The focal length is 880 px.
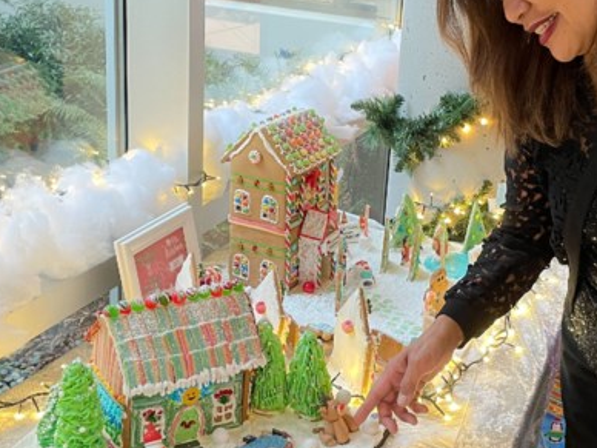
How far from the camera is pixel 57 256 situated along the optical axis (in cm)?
178

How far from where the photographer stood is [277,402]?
5.19 feet

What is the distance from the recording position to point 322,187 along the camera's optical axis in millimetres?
2054

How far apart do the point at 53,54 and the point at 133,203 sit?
356 mm

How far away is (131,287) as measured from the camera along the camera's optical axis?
5.55 feet

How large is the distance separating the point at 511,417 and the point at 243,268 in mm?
715

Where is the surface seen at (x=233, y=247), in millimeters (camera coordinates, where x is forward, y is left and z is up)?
(2051, 148, -54)

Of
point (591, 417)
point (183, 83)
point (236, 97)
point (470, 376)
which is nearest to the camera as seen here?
point (591, 417)

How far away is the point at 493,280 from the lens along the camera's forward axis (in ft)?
5.13

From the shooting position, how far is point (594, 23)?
1.25m

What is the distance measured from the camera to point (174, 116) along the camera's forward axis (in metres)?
2.15

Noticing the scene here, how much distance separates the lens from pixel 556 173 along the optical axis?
4.51 ft

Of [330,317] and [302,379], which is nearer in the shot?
[302,379]

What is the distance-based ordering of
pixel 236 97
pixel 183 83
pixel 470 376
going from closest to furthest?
1. pixel 470 376
2. pixel 183 83
3. pixel 236 97

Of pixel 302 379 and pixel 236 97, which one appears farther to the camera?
pixel 236 97

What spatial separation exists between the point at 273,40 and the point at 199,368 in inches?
72.6

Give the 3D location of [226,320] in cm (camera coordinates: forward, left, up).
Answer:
(153, 12, -17)

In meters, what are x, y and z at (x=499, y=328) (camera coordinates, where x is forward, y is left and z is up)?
(1.98, -0.46, -0.24)

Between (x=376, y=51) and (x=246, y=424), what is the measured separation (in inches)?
92.5

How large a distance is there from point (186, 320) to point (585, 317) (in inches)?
25.9

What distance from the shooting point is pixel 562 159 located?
136cm

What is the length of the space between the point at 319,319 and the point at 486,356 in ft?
1.23
